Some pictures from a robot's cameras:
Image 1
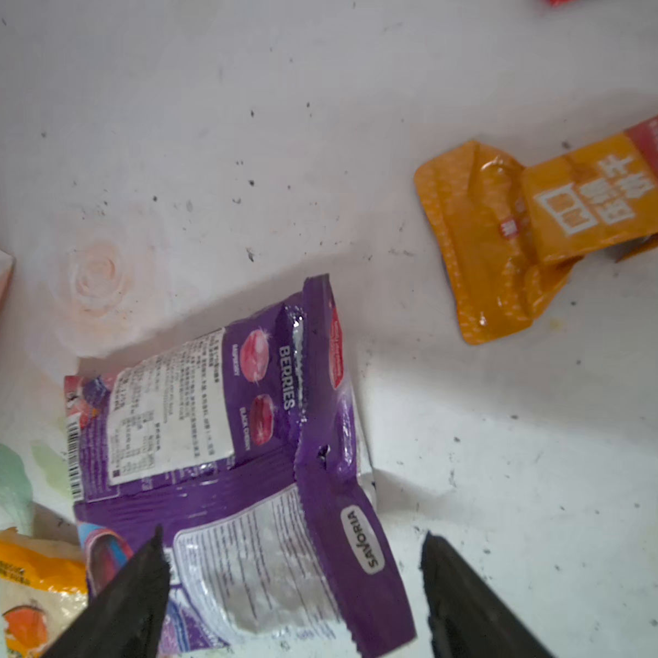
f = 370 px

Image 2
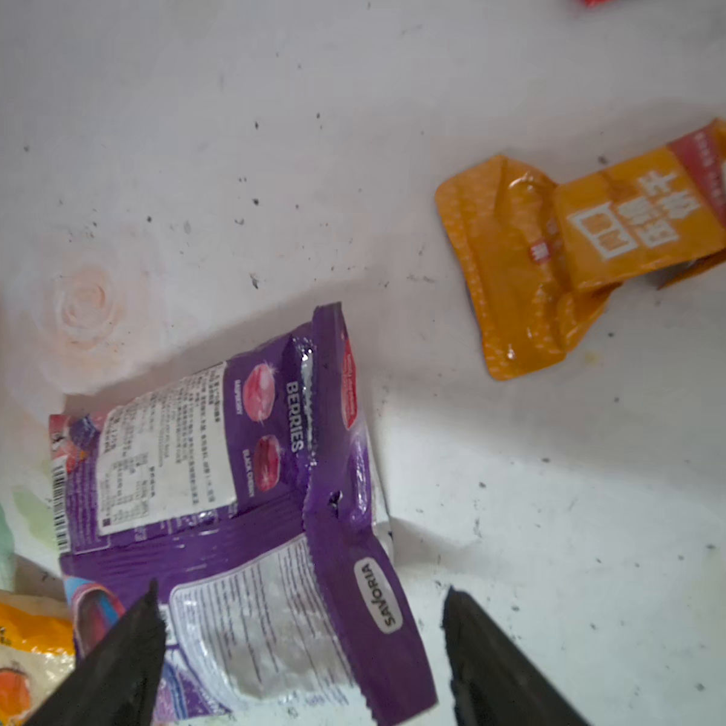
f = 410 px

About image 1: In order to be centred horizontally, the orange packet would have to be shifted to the left.
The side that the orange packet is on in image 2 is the right.
